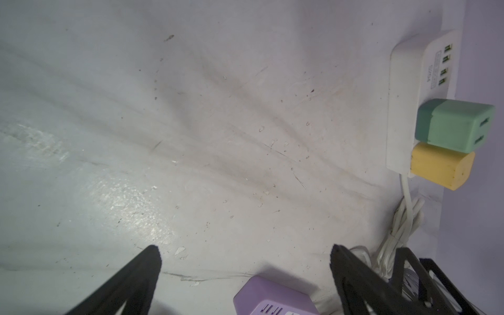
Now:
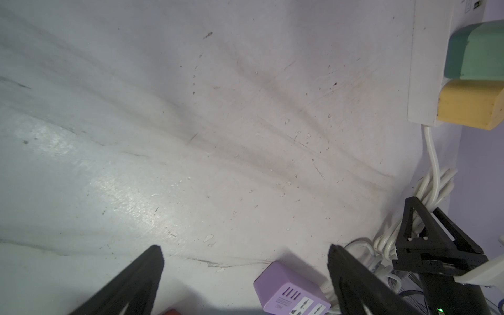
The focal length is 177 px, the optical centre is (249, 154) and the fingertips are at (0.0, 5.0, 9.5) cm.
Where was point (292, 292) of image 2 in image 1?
[272, 308]
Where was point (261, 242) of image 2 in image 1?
[239, 254]
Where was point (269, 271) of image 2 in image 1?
[250, 286]
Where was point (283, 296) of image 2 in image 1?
[263, 313]
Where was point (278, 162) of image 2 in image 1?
[253, 170]
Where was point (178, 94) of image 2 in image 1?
[138, 99]
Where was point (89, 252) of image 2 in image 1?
[44, 267]
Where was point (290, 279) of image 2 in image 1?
[272, 293]
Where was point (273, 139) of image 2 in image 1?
[247, 147]
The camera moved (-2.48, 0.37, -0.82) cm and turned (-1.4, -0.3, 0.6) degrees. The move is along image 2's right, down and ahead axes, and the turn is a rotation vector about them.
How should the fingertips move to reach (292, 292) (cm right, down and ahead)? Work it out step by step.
Match in image 1: (272, 308)
Lens distortion: small
Without the rotation = (272, 308) rotated by (1.4, 0.3, -0.6) degrees = (274, 300)
Parallax in x = 274 − 292 = -18 px
Pixels from centre = 274 − 249 = 25 px
Depth = (focal length × move right − pixels from centre × move ahead) ÷ parallax = (177 × (-2.48) − 25 × (-0.82)) ÷ (-18) = (-438.96 − (-20.5)) ÷ (-18) = -418.46 ÷ (-18) = 23.2 cm
Right of the camera ≈ 5.8 cm
Down from the camera ≈ 16.9 cm
From the fingertips = (right, down, depth) − fingertips = (5.8, 16.9, 23.2) − (0.0, 5.0, 9.5) = (5.8, 11.9, 13.7) cm
Between the fingers? no
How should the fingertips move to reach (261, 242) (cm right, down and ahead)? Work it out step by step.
Match in image 1: (239, 254)
Lens distortion: small
Without the rotation = (239, 254) rotated by (1.4, 0.3, -0.6) degrees = (241, 248)
Parallax in x = 241 − 261 = -20 px
Pixels from centre = 241 − 249 = -8 px
Depth = (focal length × move right − pixels from centre × move ahead) ÷ parallax = (177 × (-2.48) − (-8) × (-0.82)) ÷ (-20) = (-438.96 − 6.56) ÷ (-20) = -445.52 ÷ (-20) = 22.3 cm
Right of the camera ≈ 1.5 cm
Down from the camera ≈ 10.3 cm
From the fingertips = (right, down, depth) − fingertips = (1.5, 10.3, 22.3) − (0.0, 5.0, 9.5) = (1.5, 5.3, 12.8) cm
Between the fingers? no
